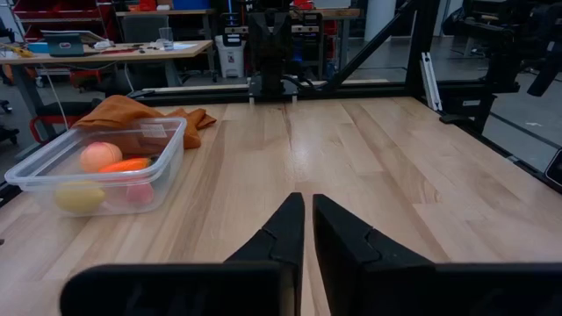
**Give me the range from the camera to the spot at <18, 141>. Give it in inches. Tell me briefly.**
103.6 inches or so.

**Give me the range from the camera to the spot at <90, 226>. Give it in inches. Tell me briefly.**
12.8 inches or so.

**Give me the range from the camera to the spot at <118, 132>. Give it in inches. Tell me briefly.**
17.1 inches or so.

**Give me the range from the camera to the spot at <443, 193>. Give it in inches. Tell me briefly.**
14.4 inches or so.

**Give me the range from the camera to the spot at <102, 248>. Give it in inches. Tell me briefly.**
11.6 inches or so.

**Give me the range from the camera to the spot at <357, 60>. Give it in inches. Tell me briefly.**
26.8 inches or so.

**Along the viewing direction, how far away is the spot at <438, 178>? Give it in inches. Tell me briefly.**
I'd say 15.6 inches.

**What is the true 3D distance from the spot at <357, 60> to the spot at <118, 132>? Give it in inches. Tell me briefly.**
About 21.1 inches apart.

